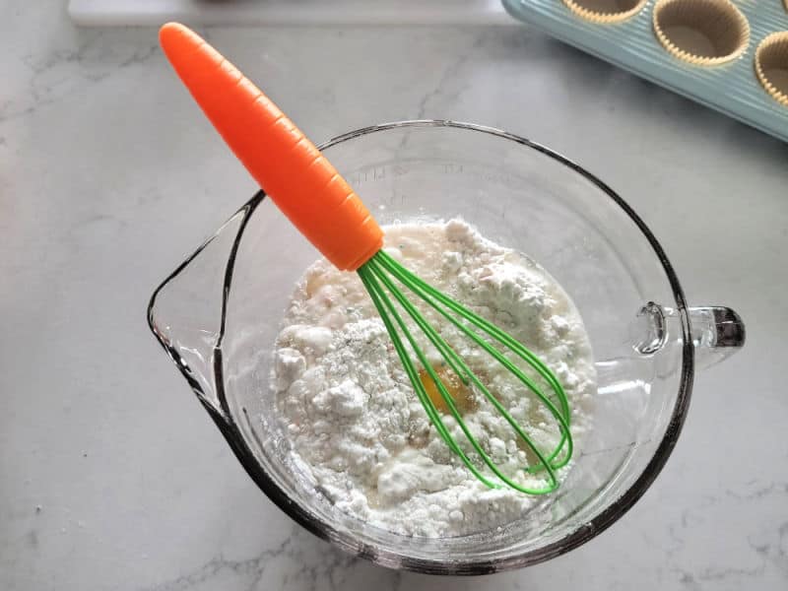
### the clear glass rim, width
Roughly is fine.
0.20 metres.

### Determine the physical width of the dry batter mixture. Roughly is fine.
0.15 metres.

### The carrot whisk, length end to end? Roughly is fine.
0.24 metres.

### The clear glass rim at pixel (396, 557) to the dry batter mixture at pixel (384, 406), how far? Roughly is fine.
0.08 metres.

